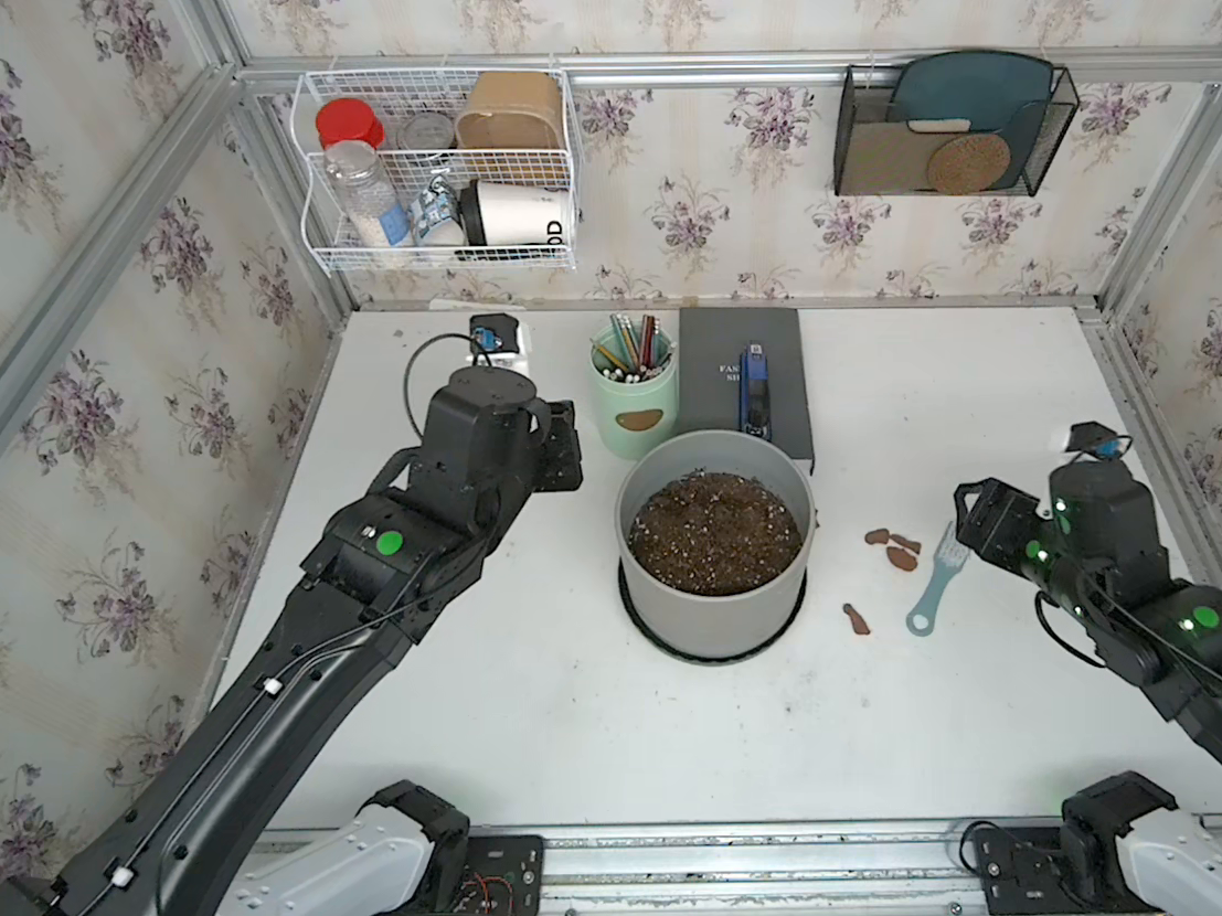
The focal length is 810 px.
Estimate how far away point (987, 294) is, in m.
1.275
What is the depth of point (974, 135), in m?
0.958
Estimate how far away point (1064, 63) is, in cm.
95.2
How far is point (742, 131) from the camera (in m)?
1.066
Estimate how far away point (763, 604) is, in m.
0.745
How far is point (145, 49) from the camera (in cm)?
83.4
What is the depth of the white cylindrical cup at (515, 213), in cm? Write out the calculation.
Physical size ≈ 13.7 cm
Edges: (455, 213), (575, 213)
Size in the image = 575 - 455 = 120 px
Depth = focal length × physical size / size in the image = 810 × 13.7 / 120 = 92.5 cm
